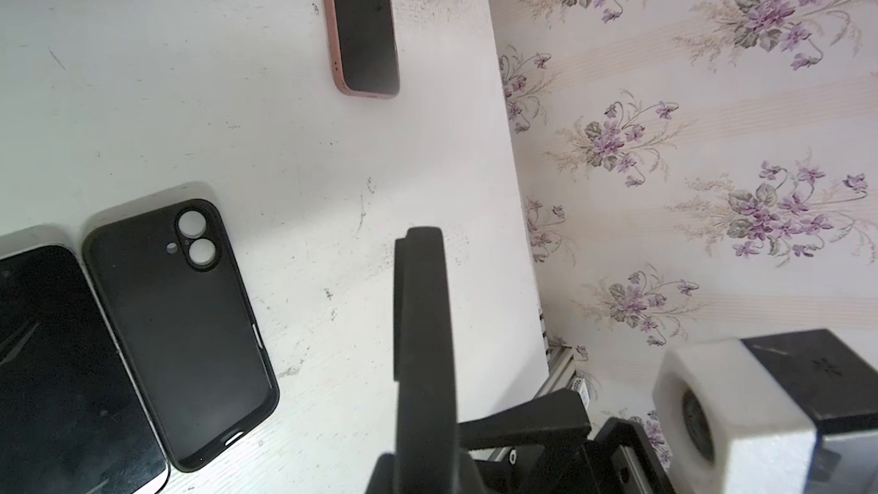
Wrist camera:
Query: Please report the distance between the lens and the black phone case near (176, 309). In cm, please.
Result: I'd say 26.5 centimetres.
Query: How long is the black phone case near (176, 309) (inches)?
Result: It measures roughly 5.9 inches.
